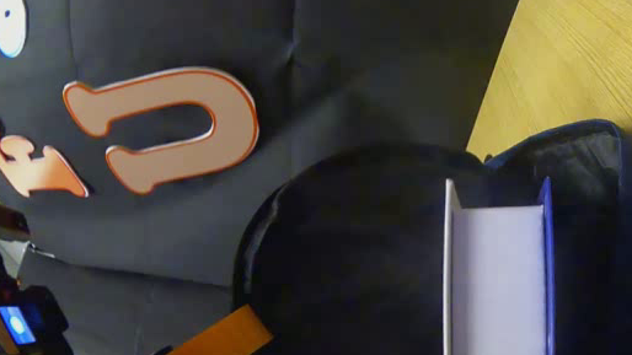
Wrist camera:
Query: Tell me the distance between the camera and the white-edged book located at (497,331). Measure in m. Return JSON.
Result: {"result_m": 0.101}
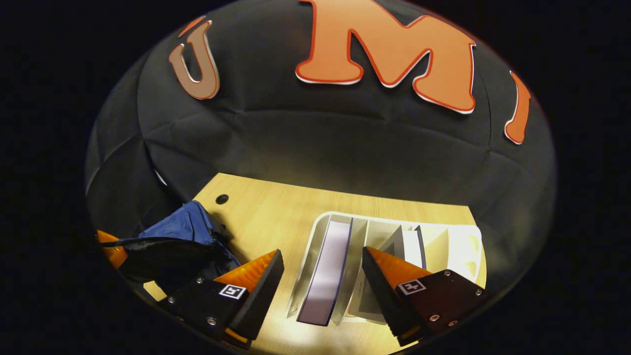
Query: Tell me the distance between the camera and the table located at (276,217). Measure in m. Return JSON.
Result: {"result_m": 0.470}
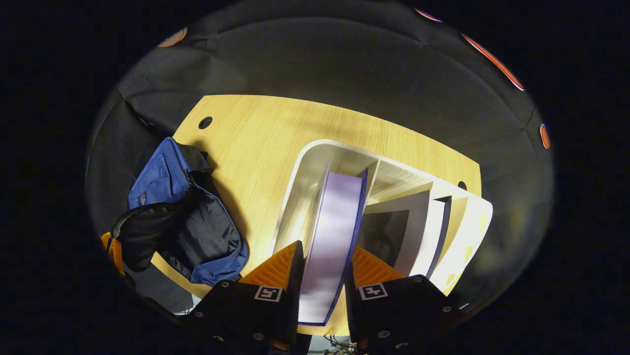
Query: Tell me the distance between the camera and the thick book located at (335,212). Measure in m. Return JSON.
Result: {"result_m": 0.113}
